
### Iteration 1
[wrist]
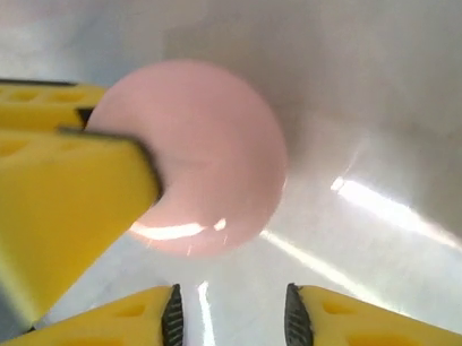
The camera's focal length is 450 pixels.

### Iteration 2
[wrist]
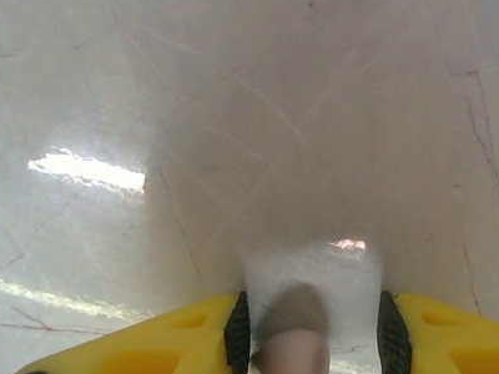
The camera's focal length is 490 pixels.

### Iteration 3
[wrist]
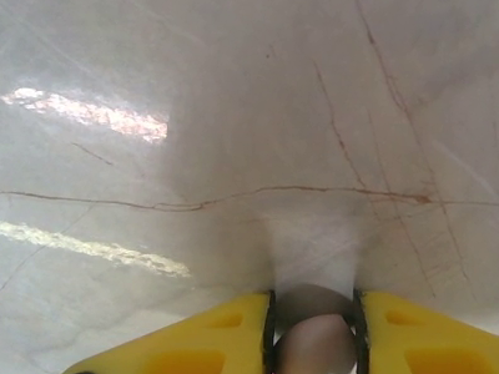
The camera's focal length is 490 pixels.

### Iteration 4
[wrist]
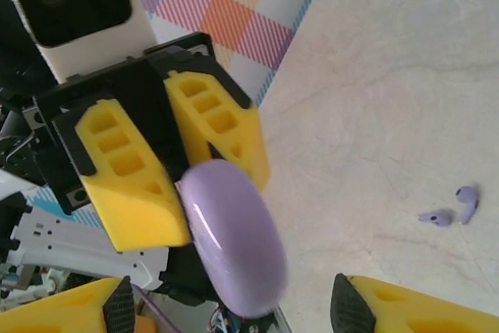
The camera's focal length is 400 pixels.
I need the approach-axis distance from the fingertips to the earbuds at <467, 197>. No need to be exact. 0.22 m.
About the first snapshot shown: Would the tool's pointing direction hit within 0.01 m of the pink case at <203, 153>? No.
